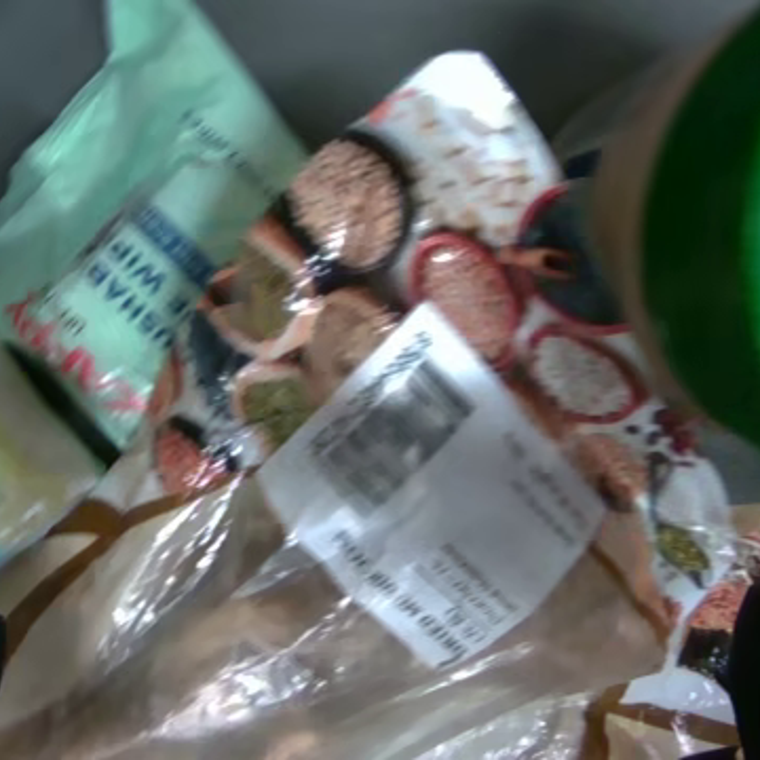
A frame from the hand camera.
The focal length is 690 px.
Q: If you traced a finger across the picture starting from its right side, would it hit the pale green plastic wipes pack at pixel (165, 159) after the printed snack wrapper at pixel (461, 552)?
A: yes
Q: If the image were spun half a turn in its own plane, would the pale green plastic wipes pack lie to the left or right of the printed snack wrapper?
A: right
